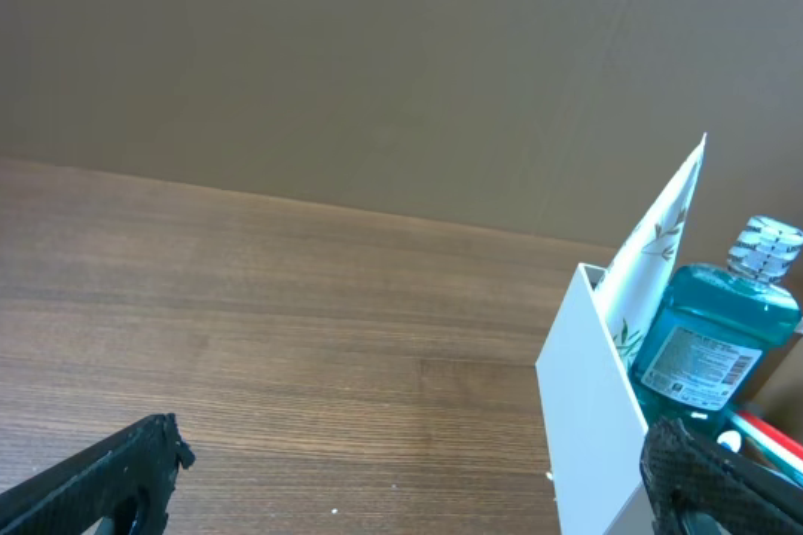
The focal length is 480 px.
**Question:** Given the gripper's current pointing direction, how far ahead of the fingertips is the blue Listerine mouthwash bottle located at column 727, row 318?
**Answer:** About 19.2 centimetres along the axis.

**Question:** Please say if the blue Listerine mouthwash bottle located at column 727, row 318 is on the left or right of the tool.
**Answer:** Pretty sure it's right.

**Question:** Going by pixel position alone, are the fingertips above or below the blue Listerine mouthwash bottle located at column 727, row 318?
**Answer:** In the 2D image, the fingertips are below the blue Listerine mouthwash bottle located at column 727, row 318.

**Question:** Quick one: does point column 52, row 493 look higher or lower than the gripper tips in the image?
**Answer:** In the image, point column 52, row 493 appears lower than the gripper tips.

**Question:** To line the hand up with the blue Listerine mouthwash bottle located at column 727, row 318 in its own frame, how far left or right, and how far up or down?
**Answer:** The gripper should go 20.2 centimetres to the right and 9.2 centimetres down.

